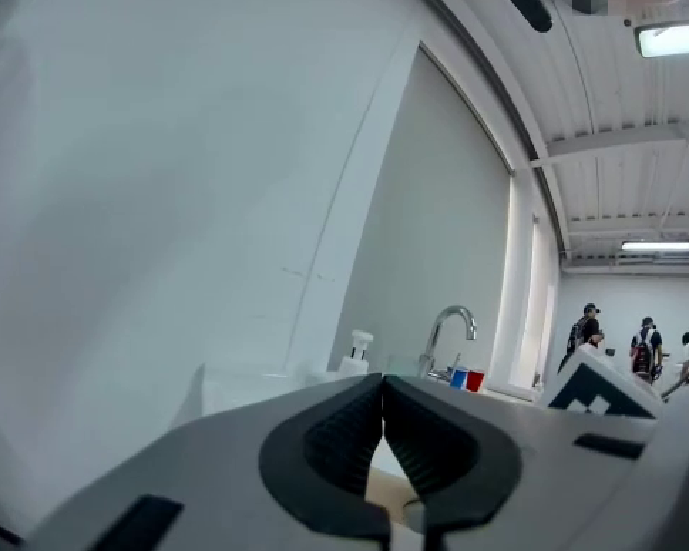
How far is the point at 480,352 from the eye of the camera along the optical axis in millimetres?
1268

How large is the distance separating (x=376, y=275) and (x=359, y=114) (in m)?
0.497

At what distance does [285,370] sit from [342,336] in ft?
0.906

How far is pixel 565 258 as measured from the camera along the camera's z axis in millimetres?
2866

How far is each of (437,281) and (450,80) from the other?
138.2 centimetres

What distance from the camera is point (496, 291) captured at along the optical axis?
4.512 ft

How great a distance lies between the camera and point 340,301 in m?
0.467

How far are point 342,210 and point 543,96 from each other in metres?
2.164

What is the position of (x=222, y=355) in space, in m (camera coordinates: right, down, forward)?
(-0.215, 0.138, 0.351)

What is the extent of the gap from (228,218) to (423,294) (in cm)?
77.1

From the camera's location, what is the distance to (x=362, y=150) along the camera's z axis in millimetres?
493

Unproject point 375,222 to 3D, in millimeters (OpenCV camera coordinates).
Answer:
(103, -183, 725)

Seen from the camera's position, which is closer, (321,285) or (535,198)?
(321,285)

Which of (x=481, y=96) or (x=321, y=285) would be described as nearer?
(x=321, y=285)

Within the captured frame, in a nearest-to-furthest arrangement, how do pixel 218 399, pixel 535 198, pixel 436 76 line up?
pixel 218 399, pixel 436 76, pixel 535 198

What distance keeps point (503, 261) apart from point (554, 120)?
147.7 centimetres

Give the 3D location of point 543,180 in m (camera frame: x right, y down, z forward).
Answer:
(2.344, -1.167, 1.791)

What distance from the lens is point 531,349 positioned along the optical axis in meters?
1.896

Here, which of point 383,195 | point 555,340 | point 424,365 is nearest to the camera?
point 424,365

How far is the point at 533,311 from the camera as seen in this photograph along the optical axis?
196.1 cm

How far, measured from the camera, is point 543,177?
175.1 cm

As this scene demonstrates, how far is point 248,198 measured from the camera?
37.3cm

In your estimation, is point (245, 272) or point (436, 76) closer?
point (245, 272)
